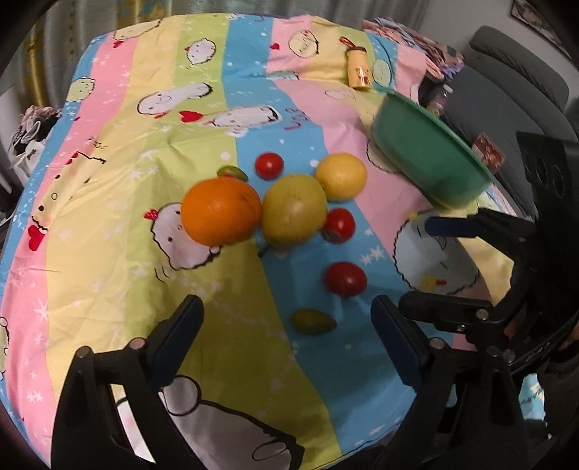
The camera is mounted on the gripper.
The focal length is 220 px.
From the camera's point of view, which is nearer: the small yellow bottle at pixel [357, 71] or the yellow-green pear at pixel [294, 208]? The yellow-green pear is closer.
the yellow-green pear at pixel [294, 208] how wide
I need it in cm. Close to 5.3 centimetres.
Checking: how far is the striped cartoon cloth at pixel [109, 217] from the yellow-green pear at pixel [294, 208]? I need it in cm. They're about 18.2 centimetres apart.
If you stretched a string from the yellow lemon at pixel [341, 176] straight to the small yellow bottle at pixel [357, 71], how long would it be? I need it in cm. I'd say 50.0 centimetres.
